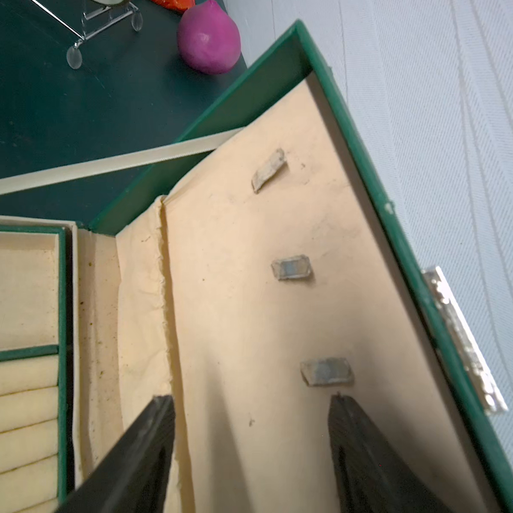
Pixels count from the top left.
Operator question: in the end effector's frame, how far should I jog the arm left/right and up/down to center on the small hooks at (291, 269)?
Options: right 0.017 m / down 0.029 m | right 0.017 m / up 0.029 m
right 0.017 m / up 0.029 m
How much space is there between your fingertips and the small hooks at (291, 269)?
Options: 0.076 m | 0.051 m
0.051 m
